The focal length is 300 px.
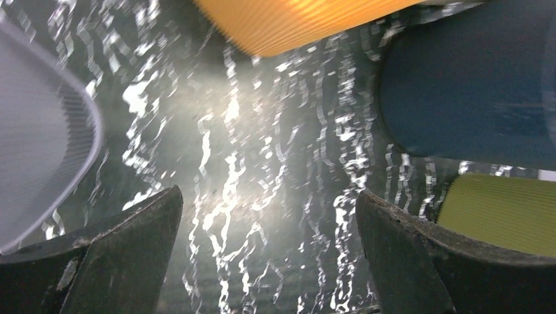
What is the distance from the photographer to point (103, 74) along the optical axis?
35.4 centimetres

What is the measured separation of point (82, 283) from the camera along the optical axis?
2.83 inches

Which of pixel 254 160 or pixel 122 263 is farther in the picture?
pixel 254 160

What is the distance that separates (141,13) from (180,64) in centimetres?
7.5

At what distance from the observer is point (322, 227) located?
49.0 cm

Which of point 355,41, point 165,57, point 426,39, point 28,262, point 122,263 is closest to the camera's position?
point 28,262

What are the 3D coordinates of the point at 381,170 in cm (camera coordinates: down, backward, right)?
(2.3, -52.0, 18.1)

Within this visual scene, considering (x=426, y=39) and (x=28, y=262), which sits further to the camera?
(x=426, y=39)

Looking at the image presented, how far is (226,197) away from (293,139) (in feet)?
0.439

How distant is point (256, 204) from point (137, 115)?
0.207 metres

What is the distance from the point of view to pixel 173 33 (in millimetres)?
377

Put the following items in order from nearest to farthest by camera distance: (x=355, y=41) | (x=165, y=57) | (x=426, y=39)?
(x=165, y=57) → (x=426, y=39) → (x=355, y=41)

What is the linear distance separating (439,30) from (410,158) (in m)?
0.222

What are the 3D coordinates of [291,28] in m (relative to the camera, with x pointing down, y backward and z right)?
(-0.116, -0.264, 0.012)

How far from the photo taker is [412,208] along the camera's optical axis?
21.89 inches

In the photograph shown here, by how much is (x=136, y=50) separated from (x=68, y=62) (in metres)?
0.078

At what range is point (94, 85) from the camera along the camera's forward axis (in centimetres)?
35.2

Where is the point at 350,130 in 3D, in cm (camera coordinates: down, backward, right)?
(-4.3, -48.8, 11.9)

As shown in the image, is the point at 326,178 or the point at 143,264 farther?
the point at 326,178

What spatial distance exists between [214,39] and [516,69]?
0.348 m

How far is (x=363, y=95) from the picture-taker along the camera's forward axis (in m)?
0.490

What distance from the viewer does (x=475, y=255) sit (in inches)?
2.64

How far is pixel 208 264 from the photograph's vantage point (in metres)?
0.428
